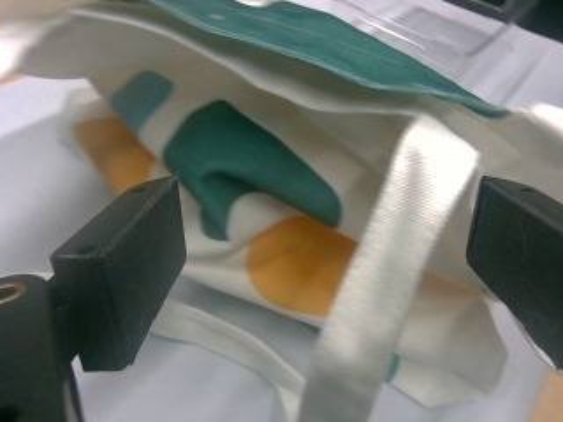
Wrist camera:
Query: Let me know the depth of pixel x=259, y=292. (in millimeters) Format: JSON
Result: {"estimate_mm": 210}
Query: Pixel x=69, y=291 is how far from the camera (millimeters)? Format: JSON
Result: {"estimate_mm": 72}
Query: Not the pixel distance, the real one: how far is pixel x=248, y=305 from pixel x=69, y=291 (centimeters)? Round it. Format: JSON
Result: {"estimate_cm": 18}
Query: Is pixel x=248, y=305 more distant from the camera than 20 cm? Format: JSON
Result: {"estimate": true}
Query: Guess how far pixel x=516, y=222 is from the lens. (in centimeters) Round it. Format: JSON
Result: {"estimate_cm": 8}
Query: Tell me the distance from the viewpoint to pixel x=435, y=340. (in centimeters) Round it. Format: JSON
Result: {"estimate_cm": 20}
